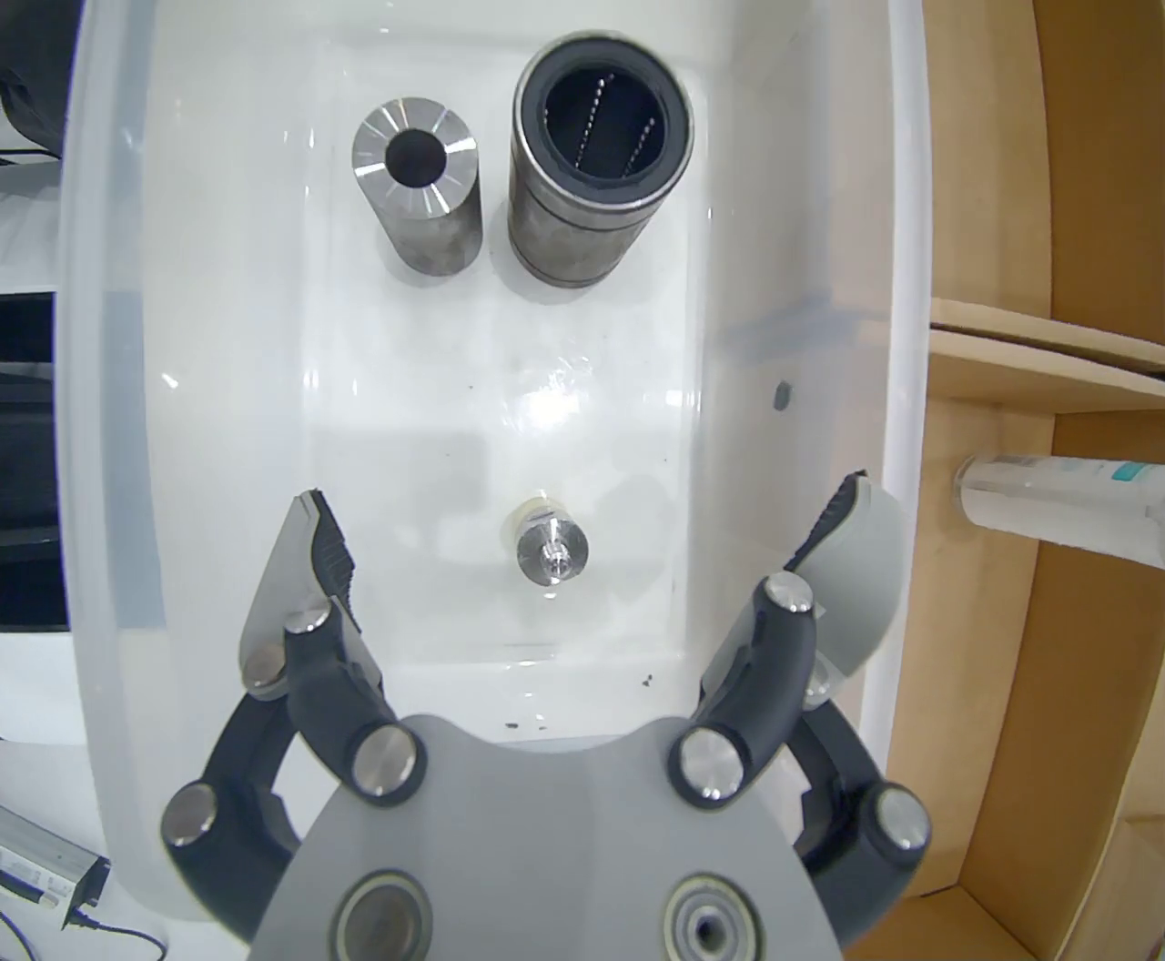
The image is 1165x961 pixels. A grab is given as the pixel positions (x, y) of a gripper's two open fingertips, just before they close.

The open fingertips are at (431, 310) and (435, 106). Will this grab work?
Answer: Yes

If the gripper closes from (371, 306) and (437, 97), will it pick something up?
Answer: Yes

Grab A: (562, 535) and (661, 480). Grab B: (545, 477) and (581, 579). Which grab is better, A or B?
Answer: B

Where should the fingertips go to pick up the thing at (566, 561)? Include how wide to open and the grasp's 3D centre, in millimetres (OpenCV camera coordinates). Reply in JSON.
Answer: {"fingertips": [[491, 563], [594, 509]], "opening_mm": 47, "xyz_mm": [-10, 30, 177]}

